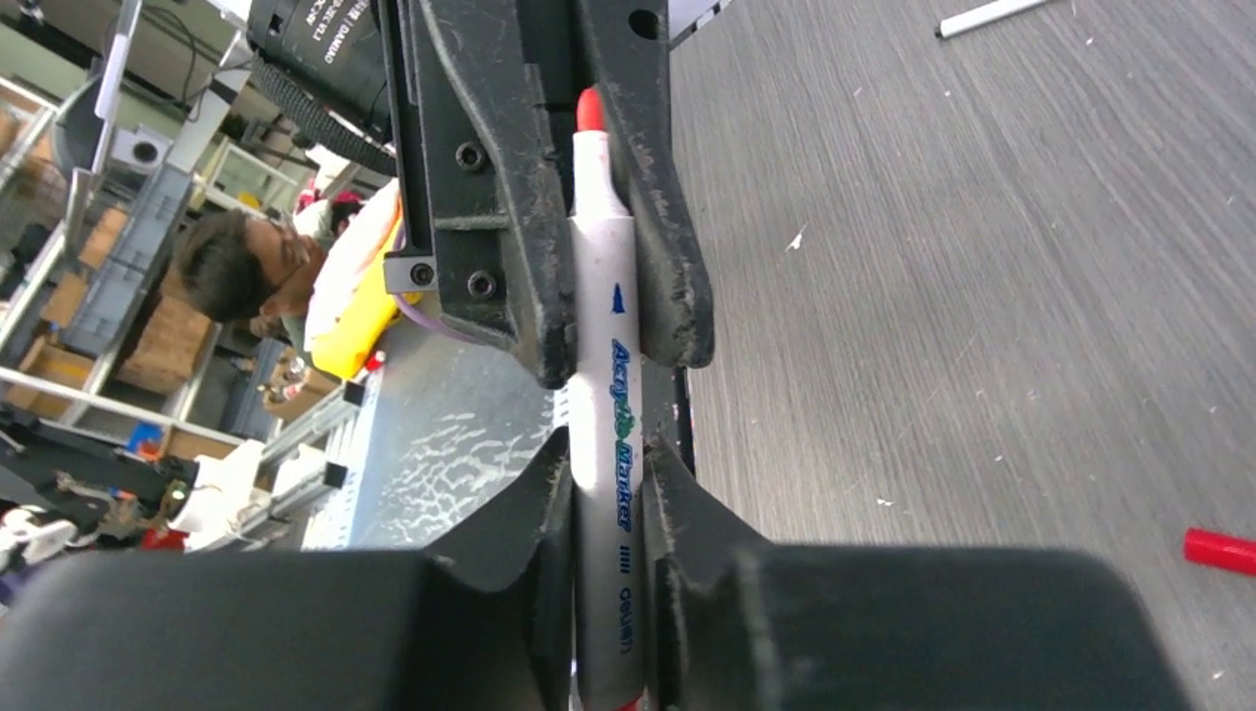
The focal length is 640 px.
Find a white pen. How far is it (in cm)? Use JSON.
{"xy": [603, 385], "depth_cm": 10.7}
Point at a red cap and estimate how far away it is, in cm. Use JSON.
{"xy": [1222, 551], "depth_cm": 22.8}
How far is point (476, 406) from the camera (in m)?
0.635
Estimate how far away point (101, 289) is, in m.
3.179
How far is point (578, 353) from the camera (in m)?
0.105
